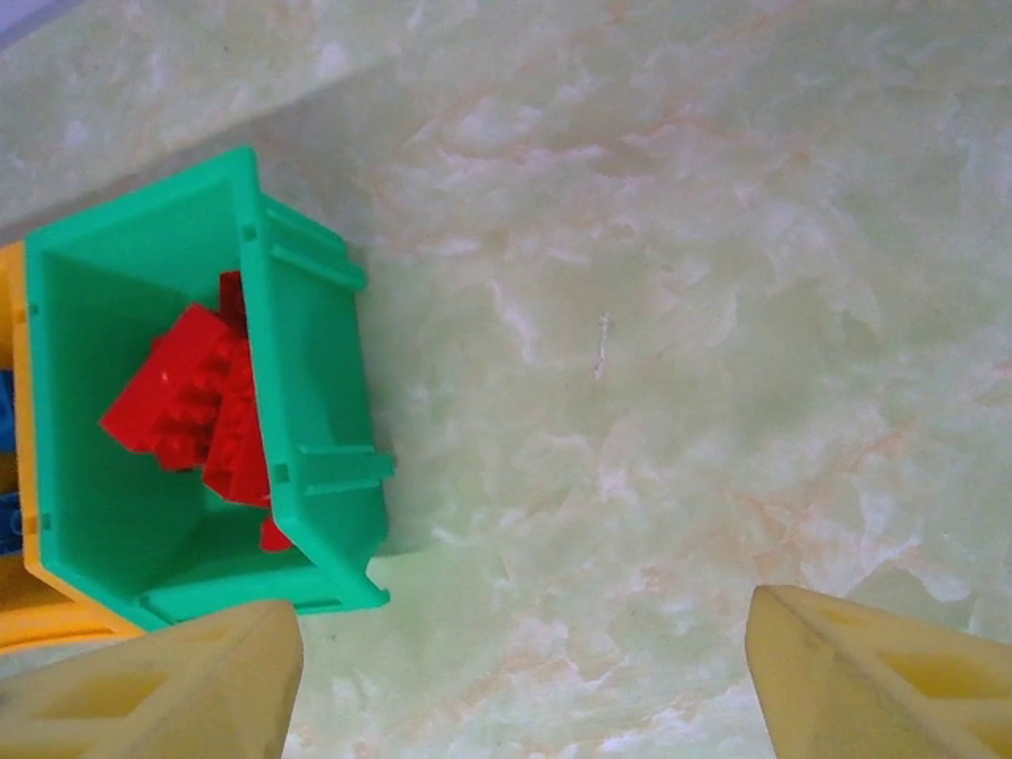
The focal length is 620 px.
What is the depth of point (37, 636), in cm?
29.4
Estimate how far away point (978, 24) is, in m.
0.22
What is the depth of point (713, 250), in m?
0.25
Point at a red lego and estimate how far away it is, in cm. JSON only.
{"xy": [163, 415], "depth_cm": 25.0}
